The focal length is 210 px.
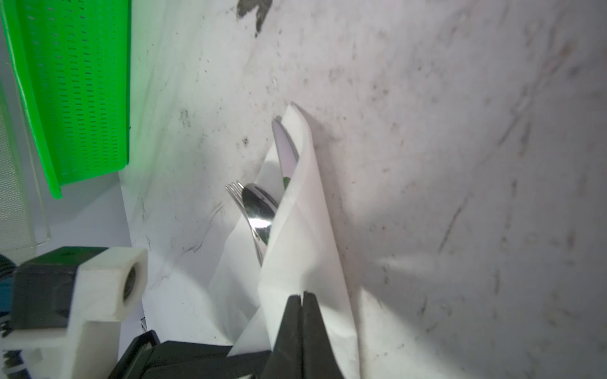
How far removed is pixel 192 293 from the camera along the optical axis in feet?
0.833

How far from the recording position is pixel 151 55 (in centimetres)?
23.5

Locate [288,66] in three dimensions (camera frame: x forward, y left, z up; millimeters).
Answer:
(110, 6, 56)

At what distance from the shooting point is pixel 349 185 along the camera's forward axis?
95mm

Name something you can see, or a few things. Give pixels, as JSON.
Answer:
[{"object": "fork", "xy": [235, 193]}, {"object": "spoon", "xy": [259, 210]}]

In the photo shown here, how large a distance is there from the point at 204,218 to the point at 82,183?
463 millimetres

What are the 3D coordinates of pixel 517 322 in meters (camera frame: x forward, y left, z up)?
(0.065, -0.066, -0.040)

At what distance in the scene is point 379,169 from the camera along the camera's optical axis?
0.086 meters

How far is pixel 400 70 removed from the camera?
0.077 m

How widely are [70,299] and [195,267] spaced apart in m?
0.137

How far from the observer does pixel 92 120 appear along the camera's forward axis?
0.963 feet

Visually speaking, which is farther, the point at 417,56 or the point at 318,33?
the point at 318,33

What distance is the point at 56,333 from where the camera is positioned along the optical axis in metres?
0.102

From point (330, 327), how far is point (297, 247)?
0.041m

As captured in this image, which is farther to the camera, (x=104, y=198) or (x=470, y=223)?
(x=104, y=198)

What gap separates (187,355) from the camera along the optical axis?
0.459ft

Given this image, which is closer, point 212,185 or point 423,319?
point 423,319

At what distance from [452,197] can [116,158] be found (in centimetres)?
46.0
